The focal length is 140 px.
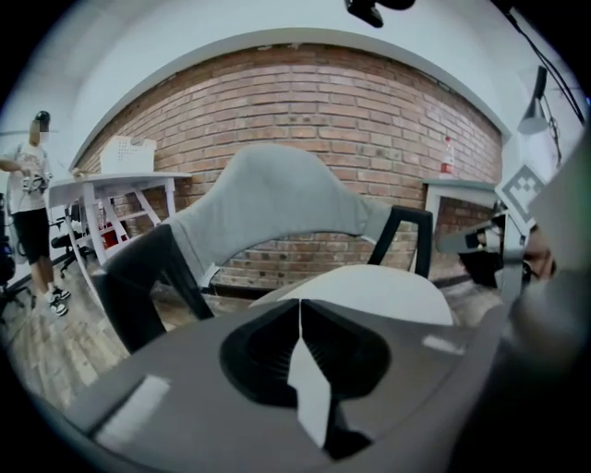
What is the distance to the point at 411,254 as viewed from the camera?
26.70 inches

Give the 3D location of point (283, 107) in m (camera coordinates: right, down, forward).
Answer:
(-0.060, -0.556, 0.495)

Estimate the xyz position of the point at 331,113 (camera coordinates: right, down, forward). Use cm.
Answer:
(15.7, -52.9, 49.5)

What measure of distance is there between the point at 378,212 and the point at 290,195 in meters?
0.25

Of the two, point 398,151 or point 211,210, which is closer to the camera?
point 211,210

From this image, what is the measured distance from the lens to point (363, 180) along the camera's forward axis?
58.0 cm

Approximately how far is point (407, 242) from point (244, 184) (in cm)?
84.2

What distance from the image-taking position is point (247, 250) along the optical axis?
708 millimetres

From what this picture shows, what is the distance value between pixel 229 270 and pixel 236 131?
28.85 inches

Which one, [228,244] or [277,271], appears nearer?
[228,244]

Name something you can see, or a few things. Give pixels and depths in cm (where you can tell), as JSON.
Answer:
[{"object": "person", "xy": [32, 203]}, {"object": "backrest", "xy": [267, 203], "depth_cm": 34.3}, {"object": "cushion", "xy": [370, 291]}]

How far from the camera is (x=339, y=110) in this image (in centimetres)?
48.9

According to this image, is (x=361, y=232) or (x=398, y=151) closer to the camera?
(x=361, y=232)

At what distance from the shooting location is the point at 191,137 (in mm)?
533

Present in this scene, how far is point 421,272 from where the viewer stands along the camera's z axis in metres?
0.28

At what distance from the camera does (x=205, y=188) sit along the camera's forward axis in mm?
613

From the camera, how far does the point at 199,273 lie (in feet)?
0.58

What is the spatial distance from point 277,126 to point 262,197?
0.43 m
